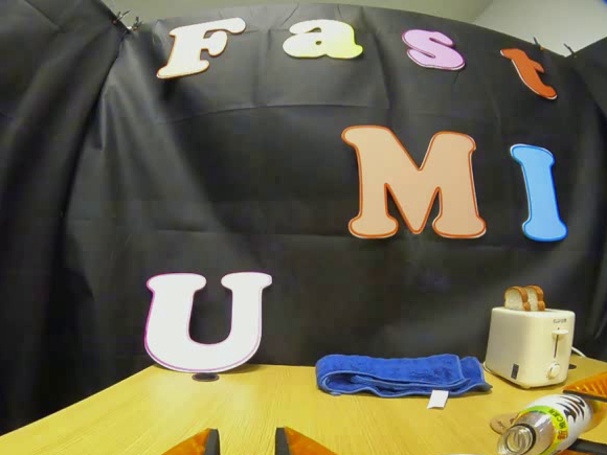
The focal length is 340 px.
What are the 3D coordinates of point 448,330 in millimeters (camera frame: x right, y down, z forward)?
(407, 296, 818)

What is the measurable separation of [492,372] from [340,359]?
42.0 centimetres

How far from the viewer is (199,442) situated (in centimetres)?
10.6

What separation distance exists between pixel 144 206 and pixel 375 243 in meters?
0.653

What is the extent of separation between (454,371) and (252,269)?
1.950 feet

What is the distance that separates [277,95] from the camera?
37.21 inches

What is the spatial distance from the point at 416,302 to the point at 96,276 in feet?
2.798

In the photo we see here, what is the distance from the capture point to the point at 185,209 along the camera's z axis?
3.000ft

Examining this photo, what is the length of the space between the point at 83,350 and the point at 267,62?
1.131m

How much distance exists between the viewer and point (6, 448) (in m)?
0.166

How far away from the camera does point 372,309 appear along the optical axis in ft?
2.775

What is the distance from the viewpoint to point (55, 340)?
0.629 m

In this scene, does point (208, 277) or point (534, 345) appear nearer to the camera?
point (534, 345)

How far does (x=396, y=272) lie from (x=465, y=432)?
1.713 ft

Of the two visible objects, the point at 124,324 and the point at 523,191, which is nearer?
the point at 124,324

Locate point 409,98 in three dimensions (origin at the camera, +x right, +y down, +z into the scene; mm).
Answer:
(333, -454, 927)

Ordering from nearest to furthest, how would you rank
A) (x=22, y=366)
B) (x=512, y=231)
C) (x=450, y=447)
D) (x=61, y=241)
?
1. (x=450, y=447)
2. (x=22, y=366)
3. (x=61, y=241)
4. (x=512, y=231)

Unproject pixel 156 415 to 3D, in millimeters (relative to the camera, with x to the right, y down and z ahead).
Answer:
(-205, 302, 372)

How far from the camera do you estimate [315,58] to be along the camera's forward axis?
96.6 cm

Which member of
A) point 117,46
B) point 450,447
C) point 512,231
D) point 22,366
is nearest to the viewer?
point 450,447

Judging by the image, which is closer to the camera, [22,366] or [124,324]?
[22,366]

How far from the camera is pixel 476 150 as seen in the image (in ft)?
2.918

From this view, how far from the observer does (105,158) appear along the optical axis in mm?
867
